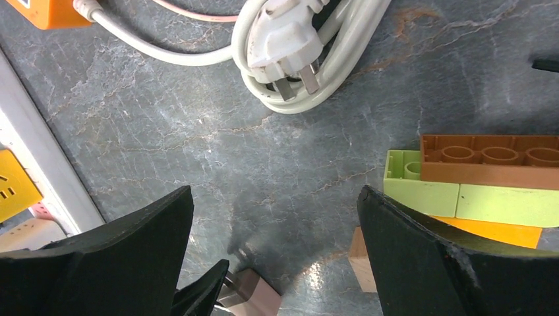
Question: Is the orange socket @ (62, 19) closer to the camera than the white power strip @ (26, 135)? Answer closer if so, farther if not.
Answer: closer

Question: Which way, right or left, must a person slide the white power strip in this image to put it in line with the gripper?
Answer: right

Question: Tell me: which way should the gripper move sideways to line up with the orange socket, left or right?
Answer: left

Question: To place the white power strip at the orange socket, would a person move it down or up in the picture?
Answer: up

